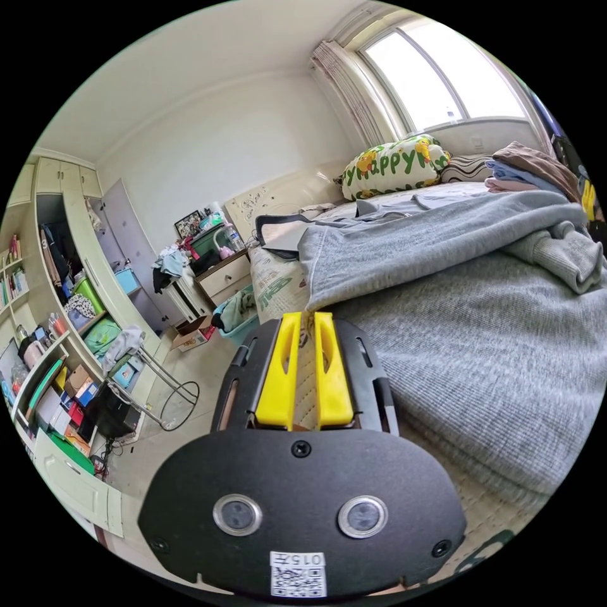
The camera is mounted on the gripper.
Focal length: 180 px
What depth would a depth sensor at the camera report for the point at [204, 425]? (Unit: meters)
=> 0.69
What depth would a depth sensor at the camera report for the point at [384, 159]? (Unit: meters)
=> 1.07
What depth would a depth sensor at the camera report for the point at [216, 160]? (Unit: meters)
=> 1.42
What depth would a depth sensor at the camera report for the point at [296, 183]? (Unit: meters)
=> 1.78
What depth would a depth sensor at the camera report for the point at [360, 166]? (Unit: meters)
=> 1.28
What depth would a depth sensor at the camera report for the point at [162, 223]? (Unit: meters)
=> 1.45
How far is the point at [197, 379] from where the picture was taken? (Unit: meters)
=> 1.03
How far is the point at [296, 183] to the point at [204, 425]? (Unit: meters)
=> 2.37
